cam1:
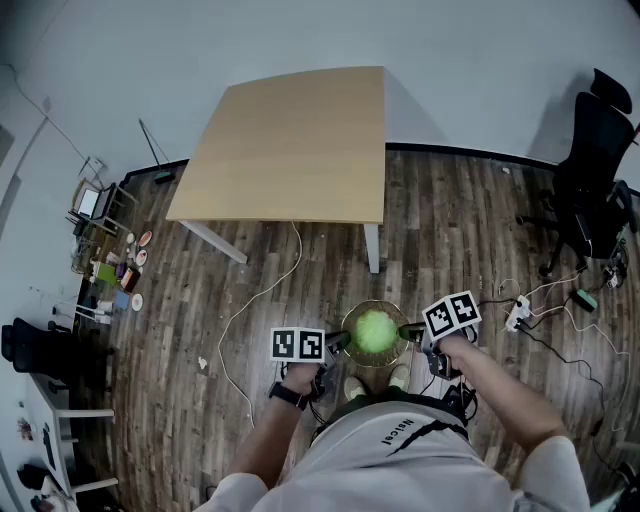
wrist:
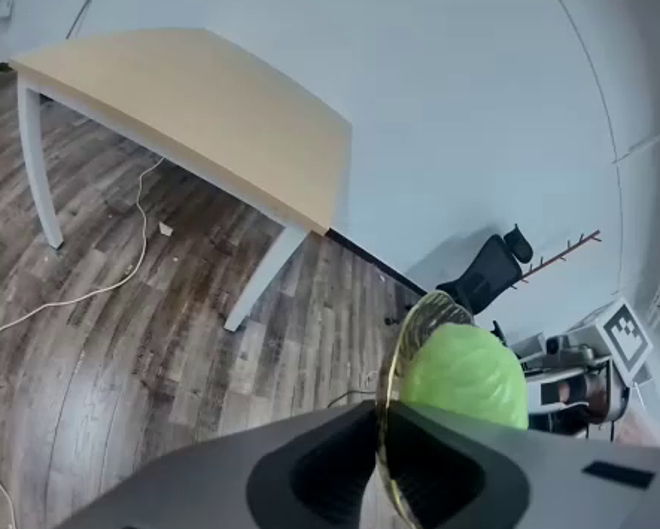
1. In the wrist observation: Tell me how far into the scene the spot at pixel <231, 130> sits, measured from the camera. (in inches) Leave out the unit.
19.5
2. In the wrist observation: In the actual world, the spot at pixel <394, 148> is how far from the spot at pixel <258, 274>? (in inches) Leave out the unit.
42.6
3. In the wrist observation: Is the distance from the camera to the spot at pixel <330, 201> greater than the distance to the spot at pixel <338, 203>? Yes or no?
no
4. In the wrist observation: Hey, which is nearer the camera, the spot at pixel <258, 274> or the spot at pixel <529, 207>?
spot at pixel <258, 274>
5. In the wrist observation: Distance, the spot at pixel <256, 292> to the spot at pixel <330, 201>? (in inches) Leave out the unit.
15.0
